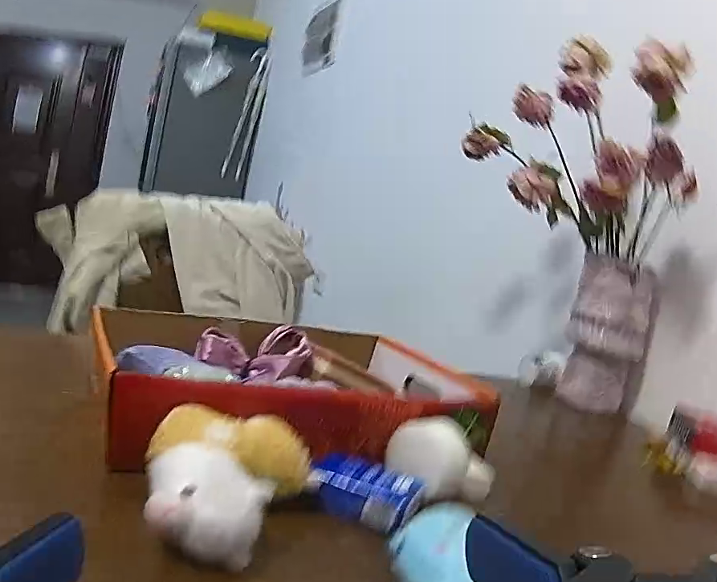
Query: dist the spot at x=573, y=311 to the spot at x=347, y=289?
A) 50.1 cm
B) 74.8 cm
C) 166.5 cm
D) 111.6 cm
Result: D
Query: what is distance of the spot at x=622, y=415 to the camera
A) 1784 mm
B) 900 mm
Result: B
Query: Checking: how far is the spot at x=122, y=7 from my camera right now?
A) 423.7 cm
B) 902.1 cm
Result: A
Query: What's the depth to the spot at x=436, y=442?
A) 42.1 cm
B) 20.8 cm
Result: A
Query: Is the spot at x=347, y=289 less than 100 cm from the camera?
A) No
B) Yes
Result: A
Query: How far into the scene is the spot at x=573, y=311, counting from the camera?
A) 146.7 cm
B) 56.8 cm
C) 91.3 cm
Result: C
